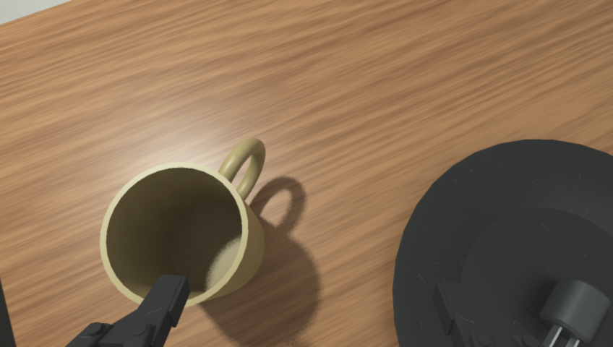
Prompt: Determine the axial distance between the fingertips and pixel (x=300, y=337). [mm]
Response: around 62 mm

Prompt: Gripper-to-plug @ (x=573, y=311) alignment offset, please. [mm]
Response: right by 171 mm, then down by 80 mm

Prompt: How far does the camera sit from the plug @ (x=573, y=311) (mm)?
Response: around 232 mm

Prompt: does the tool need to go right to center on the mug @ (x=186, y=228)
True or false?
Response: false

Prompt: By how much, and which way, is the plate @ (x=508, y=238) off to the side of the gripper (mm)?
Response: right by 150 mm

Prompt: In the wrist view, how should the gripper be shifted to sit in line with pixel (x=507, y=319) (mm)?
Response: right by 141 mm, then down by 105 mm

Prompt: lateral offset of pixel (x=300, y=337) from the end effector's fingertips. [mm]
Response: left by 8 mm

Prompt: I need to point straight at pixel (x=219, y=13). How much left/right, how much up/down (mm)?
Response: left by 88 mm, then up by 83 mm

